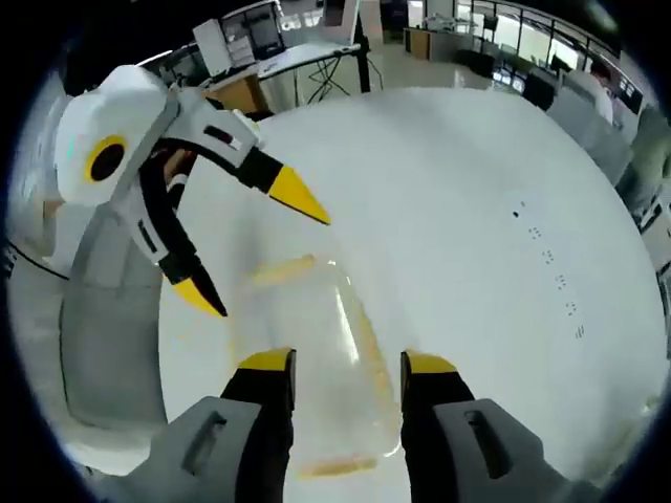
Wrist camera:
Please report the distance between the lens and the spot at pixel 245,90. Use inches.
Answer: Around 49.3 inches.
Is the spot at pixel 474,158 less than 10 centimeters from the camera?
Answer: no
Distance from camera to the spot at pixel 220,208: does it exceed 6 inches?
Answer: yes
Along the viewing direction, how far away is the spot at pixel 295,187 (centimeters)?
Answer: Roughly 11.5 centimeters from the viewpoint.
